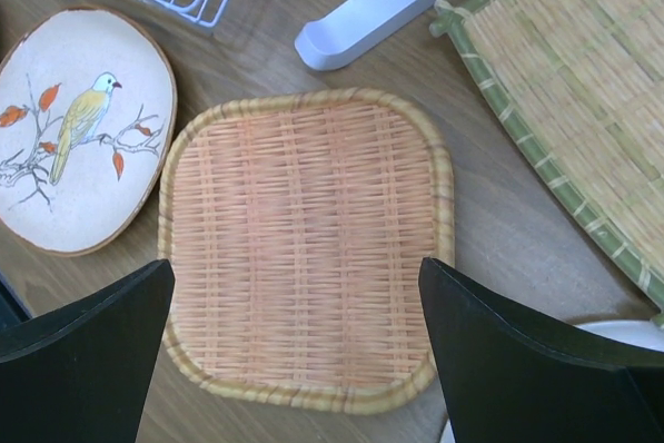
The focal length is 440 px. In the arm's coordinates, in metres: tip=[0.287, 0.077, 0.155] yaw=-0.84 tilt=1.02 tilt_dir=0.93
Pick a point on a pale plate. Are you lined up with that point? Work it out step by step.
Pale plate: at (643, 334)
Where the gripper would land if lowered vertically: (368, 265)
Offset right in the picture: about 0.144 m
Offset up in the picture: about -0.037 m
Picture right, in the arm's axes = (cos(yaw), sin(yaw)) = (cos(-0.84), sin(-0.84)) = (0.667, -0.745)
Picture up, in the arm's axes = (-sin(yaw), cos(yaw)) = (0.745, 0.667)
Move = offset right * picture right + offset up * picture up = 0.144 * (0.667, -0.745) + (-0.037) * (0.745, 0.667) = (0.068, -0.132) m
Goal = tip + move = (0.287, 0.077) + (0.068, -0.132) = (0.355, -0.055) m
Distance to move = sqrt(0.068^2 + (-0.132)^2) = 0.148 m
Lined up (within 0.02 m)? 0.148 >= 0.02, so no
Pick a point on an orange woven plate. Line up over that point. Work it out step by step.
Orange woven plate: at (306, 204)
Where the gripper would land if lowered vertically: (368, 265)
Offset right in the picture: about -0.041 m
Offset up in the picture: about 0.041 m
Picture right, in the arm's axes = (cos(yaw), sin(yaw)) = (cos(-0.84), sin(-0.84)) = (0.667, -0.745)
Picture up, in the arm's axes = (-sin(yaw), cos(yaw)) = (0.745, 0.667)
Move = offset right * picture right + offset up * picture up = -0.041 * (0.667, -0.745) + 0.041 * (0.745, 0.667) = (0.003, 0.058) m
Goal = tip + move = (0.287, 0.077) + (0.003, 0.058) = (0.290, 0.135) m
Distance to move = sqrt(0.003^2 + 0.058^2) = 0.058 m
Lined up to begin with (within 0.02 m)? 0.058 >= 0.02, so no
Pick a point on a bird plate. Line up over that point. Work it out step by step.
Bird plate: at (79, 108)
Where the gripper would land if lowered vertically: (368, 265)
Offset right in the picture: about -0.236 m
Offset up in the picture: about 0.131 m
Picture right, in the arm's axes = (cos(yaw), sin(yaw)) = (cos(-0.84), sin(-0.84)) = (0.667, -0.745)
Picture up, in the arm's axes = (-sin(yaw), cos(yaw)) = (0.745, 0.667)
Move = offset right * picture right + offset up * picture up = -0.236 * (0.667, -0.745) + 0.131 * (0.745, 0.667) = (-0.060, 0.263) m
Goal = tip + move = (0.287, 0.077) + (-0.060, 0.263) = (0.227, 0.340) m
Distance to move = sqrt((-0.060)^2 + 0.263^2) = 0.270 m
Lined up to begin with (within 0.02 m)? 0.270 >= 0.02, so no
